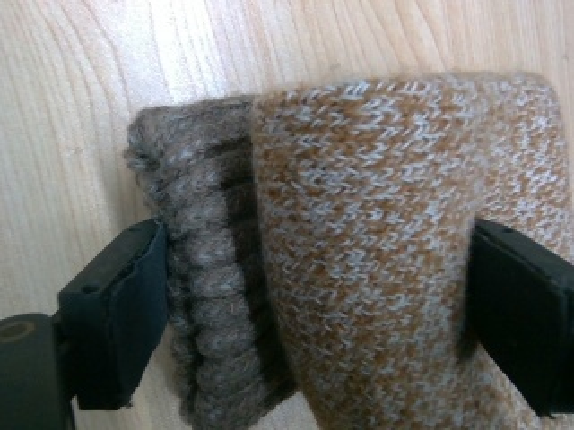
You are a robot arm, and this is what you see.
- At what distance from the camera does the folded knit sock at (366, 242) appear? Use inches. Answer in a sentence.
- The depth of the folded knit sock at (366, 242) is 2.6 inches.
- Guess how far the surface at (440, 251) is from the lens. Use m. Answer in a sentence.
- The estimated depth of the surface at (440, 251) from the camera is 0.070 meters.
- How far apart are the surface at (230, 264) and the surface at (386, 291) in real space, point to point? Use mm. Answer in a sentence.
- The segment joining the surface at (230, 264) and the surface at (386, 291) has a length of 33 millimeters.
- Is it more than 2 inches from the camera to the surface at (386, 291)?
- yep
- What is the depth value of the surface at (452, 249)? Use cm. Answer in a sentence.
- The surface at (452, 249) lies at roughly 7.2 centimeters from the camera.
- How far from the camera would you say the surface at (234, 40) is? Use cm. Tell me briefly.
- The surface at (234, 40) is at a depth of 13.1 centimeters.
